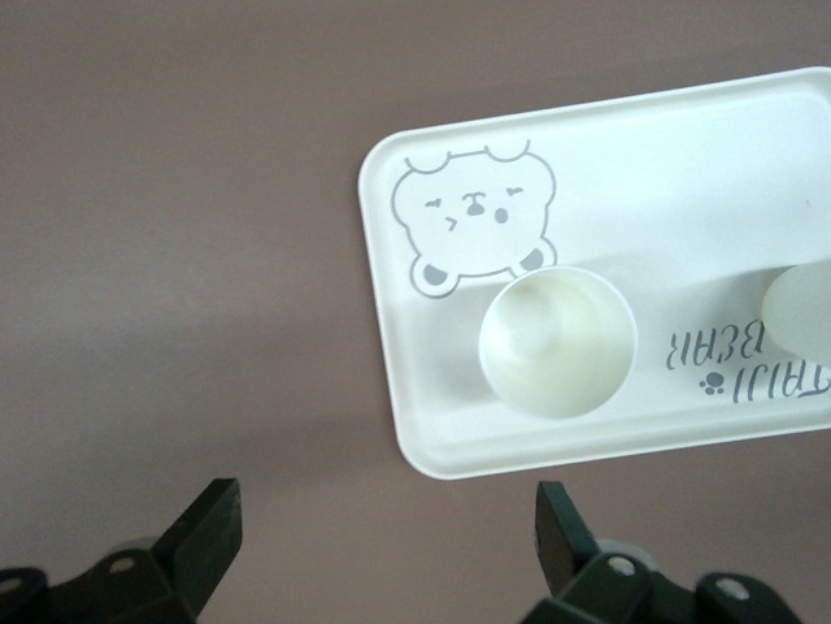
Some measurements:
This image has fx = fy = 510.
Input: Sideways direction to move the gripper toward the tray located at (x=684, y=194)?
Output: Right.
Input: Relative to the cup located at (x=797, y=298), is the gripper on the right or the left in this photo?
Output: Left.
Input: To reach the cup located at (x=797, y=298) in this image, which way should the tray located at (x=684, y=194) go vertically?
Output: Down.
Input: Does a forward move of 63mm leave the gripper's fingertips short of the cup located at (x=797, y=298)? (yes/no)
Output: Yes.
